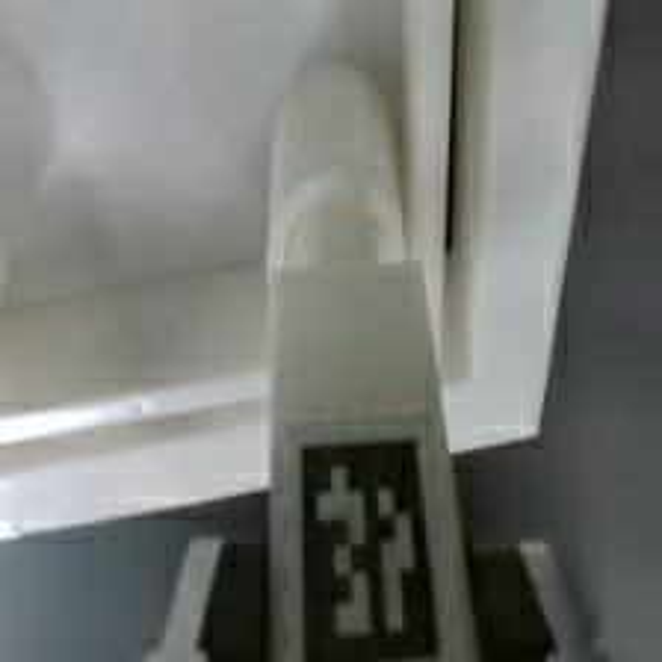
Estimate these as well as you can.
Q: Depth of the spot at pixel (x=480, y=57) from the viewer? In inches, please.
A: 3.7 in from the camera.
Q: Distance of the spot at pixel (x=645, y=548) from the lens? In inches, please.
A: Depth: 9.7 in.
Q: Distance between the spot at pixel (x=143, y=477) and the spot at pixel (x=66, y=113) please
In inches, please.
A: About 2.5 in, straight-line.
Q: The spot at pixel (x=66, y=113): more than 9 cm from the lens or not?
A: Yes.
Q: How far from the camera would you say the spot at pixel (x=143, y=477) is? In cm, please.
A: That's 14.7 cm.
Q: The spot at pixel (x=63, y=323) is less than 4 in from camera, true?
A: No.
